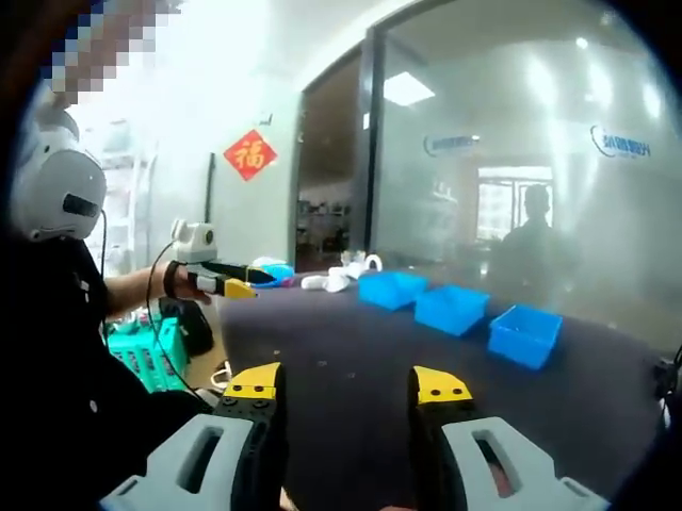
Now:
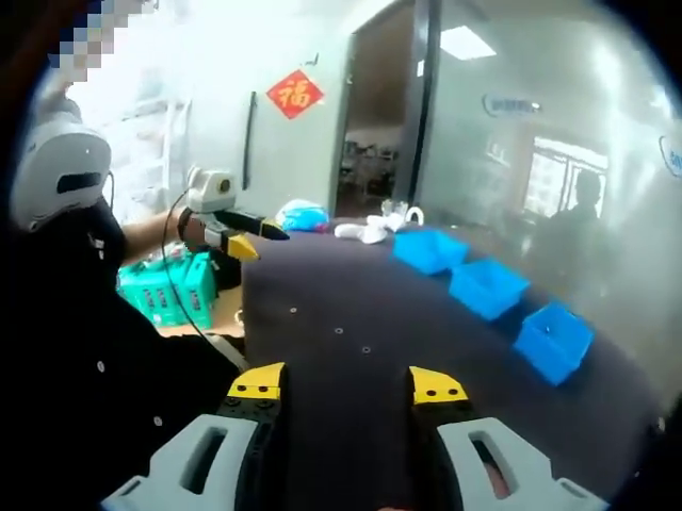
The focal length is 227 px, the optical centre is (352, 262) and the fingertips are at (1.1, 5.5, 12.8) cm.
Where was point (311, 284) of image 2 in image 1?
[289, 329]
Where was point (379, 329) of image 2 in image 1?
[360, 358]
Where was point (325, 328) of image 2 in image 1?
[309, 361]
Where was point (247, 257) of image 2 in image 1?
[243, 297]
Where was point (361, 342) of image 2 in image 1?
[345, 370]
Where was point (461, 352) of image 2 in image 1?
[439, 363]
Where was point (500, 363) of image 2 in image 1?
[479, 366]
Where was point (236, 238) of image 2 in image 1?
[231, 281]
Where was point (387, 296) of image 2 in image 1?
[360, 331]
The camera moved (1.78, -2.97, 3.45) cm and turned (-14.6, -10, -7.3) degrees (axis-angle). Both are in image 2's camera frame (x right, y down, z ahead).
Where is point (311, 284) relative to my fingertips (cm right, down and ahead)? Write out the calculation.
Same point in image 1: (289, 329)
Lens distortion: too large to triangulate
Depth ≈ 38.3 cm
Right of the camera = (x - centre x) * depth / focal length = (311 - 352) * 38.3 / 227 = -6.9 cm
Down from the camera = (y - centre y) * depth / focal length = (284 - 262) * 38.3 / 227 = 3.7 cm
From the fingertips = (right, down, depth) - fingertips = (-6.9, 3.7, 38.3) - (1.1, 5.5, 12.8) = (-8.0, -1.8, 25.5) cm
Between the fingers? no
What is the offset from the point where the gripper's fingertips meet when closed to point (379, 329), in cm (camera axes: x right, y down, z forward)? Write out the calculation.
Same point in image 1: (360, 358)
Lens distortion: too large to triangulate
Depth ≈ 30.1 cm
Right of the camera ≈ 3.8 cm
Down from the camera ≈ 9.2 cm
From the fingertips = (right, down, depth) - fingertips = (3.8, 9.2, 30.1) - (1.1, 5.5, 12.8) = (2.7, 3.7, 17.3) cm
Between the fingers? no
